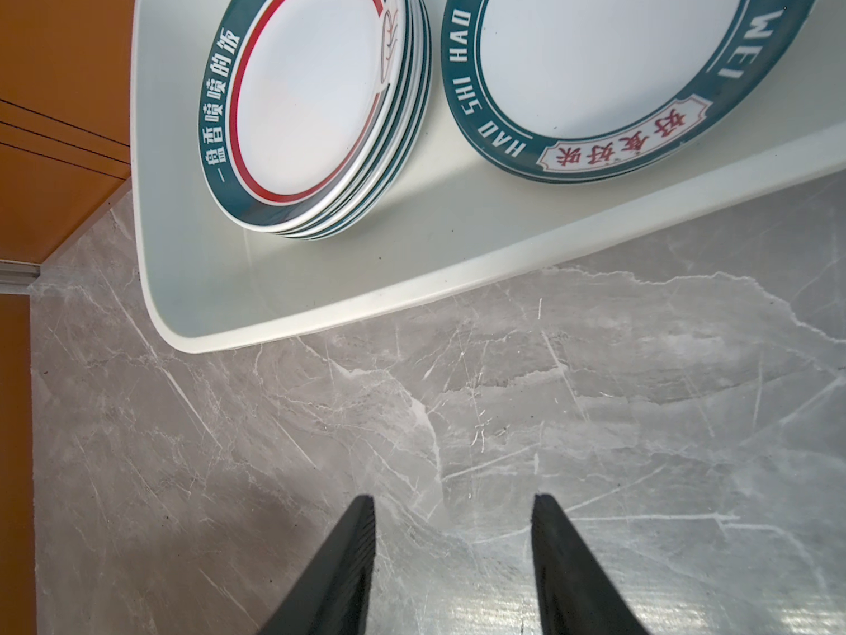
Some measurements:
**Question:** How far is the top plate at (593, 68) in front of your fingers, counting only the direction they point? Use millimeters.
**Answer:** around 175 millimeters

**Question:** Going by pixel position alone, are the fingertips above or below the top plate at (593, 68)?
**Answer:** below

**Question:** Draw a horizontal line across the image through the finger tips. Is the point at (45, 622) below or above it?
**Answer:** below

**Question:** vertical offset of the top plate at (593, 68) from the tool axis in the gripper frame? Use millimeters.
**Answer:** up by 100 millimeters

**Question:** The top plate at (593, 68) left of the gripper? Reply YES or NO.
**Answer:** NO

